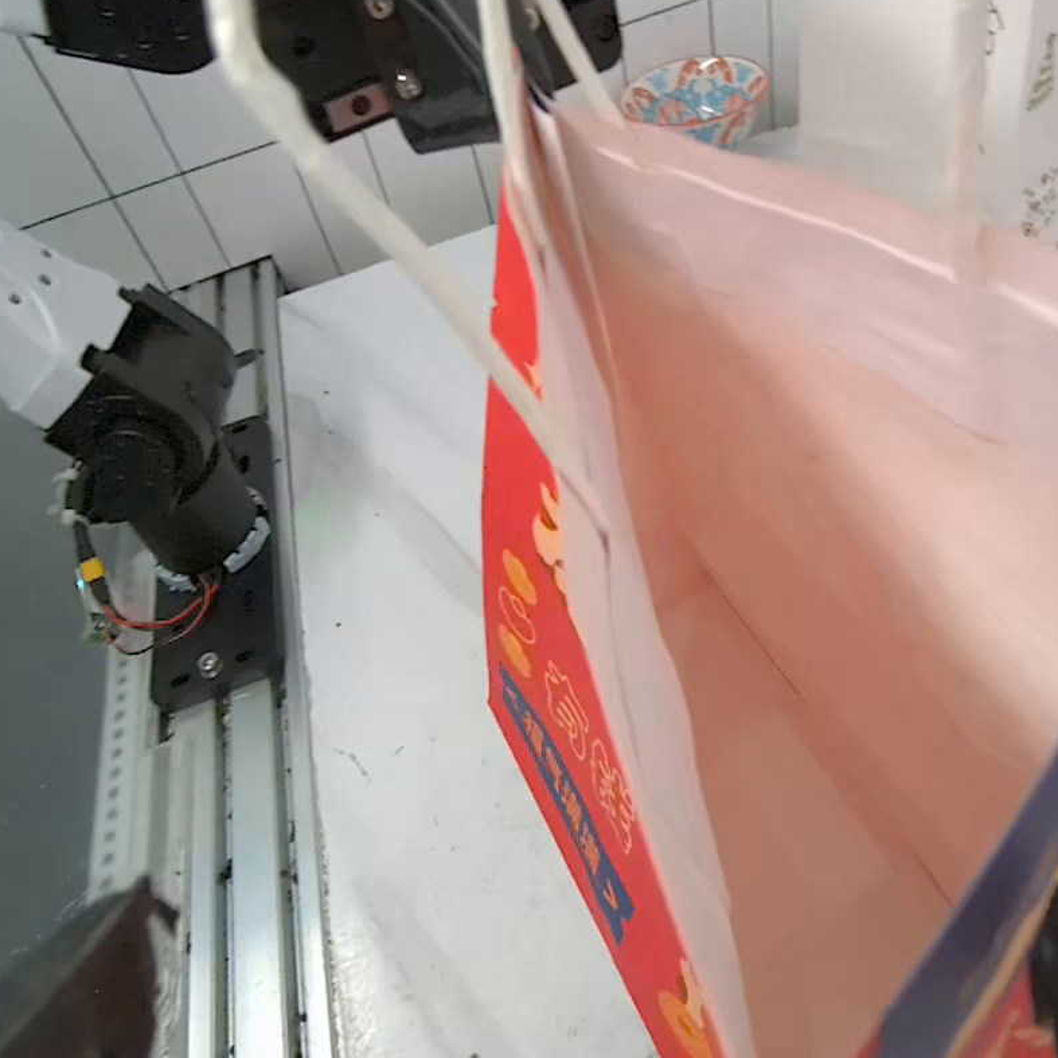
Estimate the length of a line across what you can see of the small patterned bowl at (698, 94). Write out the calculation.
Actual size ≈ 10.8 cm
Edge pixels: (643, 75), (765, 114)
Apparent size = √((765 - 643)² + (114 - 75)²) = 128 px
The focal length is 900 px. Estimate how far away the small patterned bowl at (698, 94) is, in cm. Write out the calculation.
Depth = focal length × actual size / apparent size = 900 × 10.8 / 128 = 75.9 cm
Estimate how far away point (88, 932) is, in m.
0.085
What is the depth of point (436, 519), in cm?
53.5
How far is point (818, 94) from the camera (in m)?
0.464
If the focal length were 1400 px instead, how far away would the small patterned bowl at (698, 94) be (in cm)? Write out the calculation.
Depth = focal length × actual size / apparent size = 1400 × 10.8 / 128 = 118.1 cm
